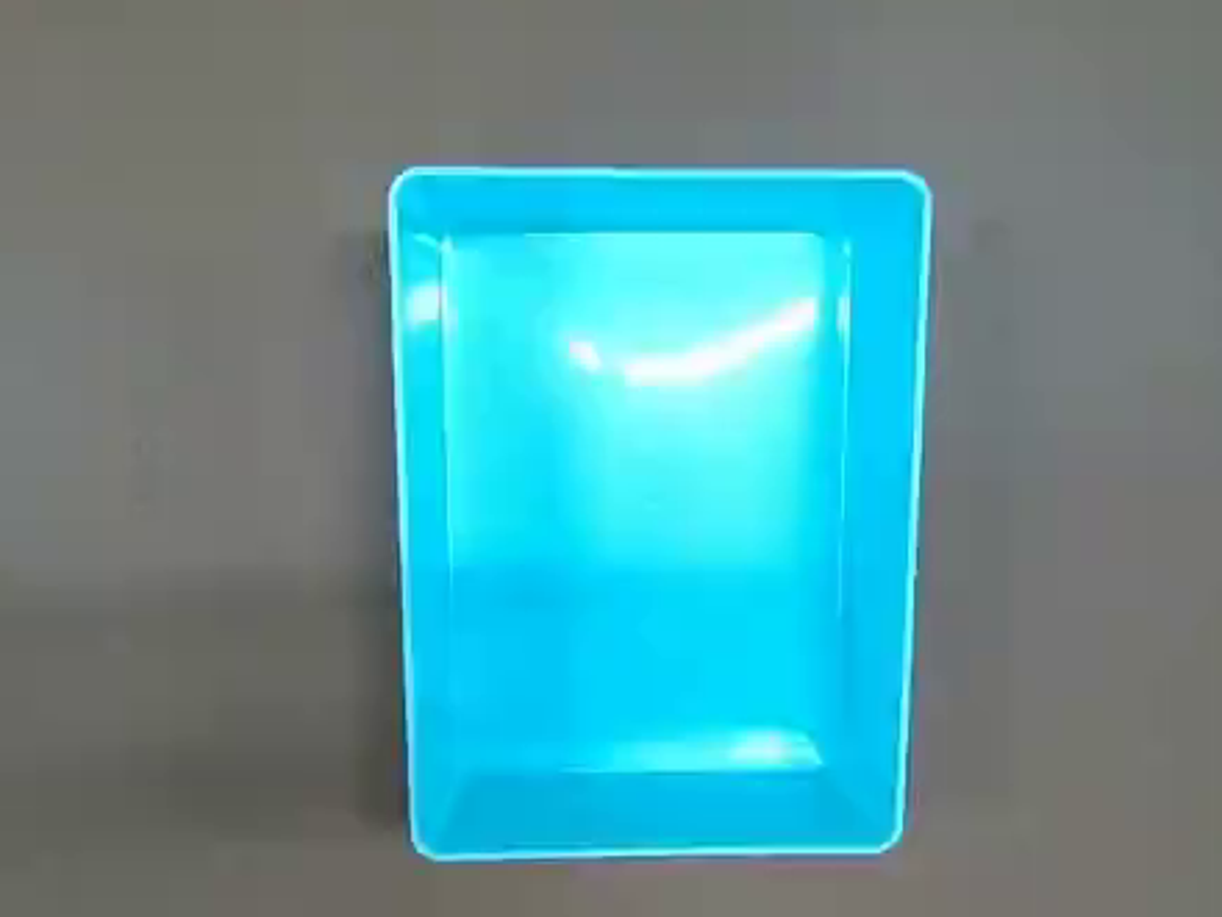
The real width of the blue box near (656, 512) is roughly 244 millimeters.
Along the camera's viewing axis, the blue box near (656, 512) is 594 millimeters out.
